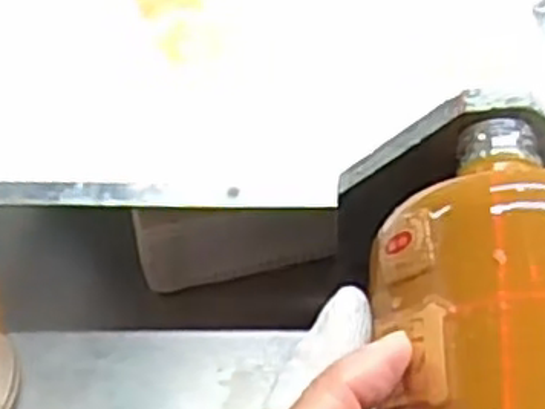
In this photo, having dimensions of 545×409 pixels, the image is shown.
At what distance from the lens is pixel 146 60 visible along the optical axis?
427 millimetres

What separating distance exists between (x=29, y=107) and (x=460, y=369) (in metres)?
0.240

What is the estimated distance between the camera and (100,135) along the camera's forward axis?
0.396 meters

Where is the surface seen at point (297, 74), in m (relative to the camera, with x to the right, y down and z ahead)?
(0.011, -0.059, 0.425)

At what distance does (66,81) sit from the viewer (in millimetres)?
417

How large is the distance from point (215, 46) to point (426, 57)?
98mm

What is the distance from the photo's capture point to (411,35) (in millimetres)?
447

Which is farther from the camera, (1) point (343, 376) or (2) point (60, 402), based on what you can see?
(2) point (60, 402)

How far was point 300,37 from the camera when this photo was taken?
0.442 metres

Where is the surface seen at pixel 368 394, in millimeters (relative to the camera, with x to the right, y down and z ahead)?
(24, 48, 235)

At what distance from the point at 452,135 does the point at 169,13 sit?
7.56 inches

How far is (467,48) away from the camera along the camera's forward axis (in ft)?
1.451

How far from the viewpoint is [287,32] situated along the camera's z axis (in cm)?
44.3

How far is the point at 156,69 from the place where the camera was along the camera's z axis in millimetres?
424

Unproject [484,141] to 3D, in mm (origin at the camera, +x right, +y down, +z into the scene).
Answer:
(67, -20, 300)

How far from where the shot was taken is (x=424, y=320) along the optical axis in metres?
0.250

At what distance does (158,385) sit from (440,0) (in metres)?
0.231

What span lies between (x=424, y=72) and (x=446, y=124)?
12.7cm

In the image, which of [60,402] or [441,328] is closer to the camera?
[441,328]

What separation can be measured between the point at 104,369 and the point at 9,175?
0.090 meters
